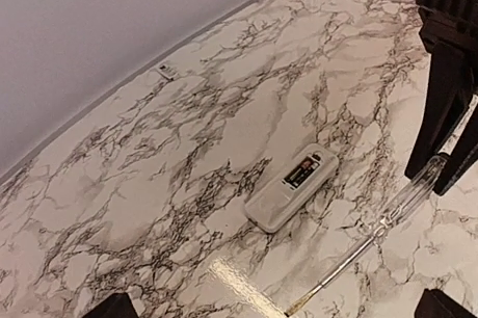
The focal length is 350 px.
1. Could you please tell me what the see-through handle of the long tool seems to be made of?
Clear plastic
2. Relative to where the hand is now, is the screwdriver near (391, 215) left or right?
right
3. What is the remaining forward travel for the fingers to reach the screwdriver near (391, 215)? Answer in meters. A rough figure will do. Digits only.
0.09
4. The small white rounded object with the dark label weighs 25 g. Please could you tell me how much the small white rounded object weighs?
25 g
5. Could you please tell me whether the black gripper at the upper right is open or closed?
Closed on the tool
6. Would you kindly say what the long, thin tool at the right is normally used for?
Turning screws
